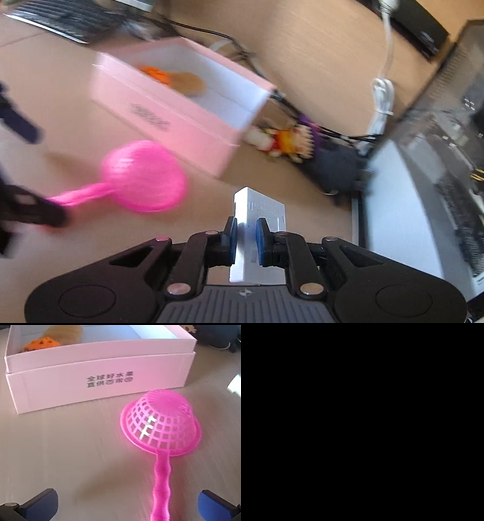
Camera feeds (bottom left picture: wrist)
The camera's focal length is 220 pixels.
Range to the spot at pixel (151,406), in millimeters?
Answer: 196 millimeters
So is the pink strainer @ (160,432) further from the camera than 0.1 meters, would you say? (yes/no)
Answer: yes
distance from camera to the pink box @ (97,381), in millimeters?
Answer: 212 millimeters
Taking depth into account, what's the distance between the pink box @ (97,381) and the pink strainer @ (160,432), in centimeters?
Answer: 7.6 centimeters
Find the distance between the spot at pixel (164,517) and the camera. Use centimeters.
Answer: 14.9 centimeters
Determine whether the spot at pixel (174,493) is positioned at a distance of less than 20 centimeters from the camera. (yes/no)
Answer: yes
